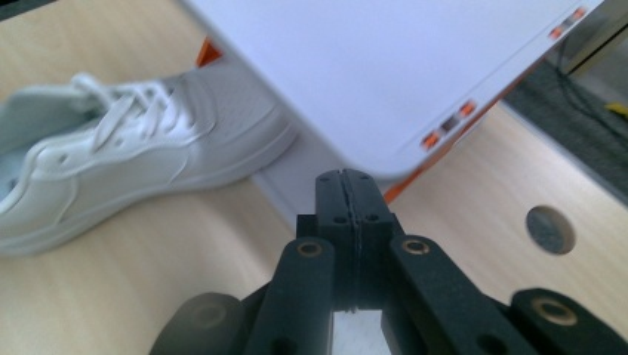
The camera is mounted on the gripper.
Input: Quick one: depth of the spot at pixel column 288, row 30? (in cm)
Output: About 16.7 cm.
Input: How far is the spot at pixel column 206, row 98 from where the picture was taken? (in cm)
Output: 26.3 cm from the camera.
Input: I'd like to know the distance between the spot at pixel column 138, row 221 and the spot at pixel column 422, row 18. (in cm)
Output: My estimate is 26.9 cm.
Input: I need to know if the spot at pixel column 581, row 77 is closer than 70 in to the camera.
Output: yes
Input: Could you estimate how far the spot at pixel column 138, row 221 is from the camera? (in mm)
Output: I'd estimate 281 mm.
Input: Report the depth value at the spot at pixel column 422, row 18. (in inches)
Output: Maybe 7.0 in.
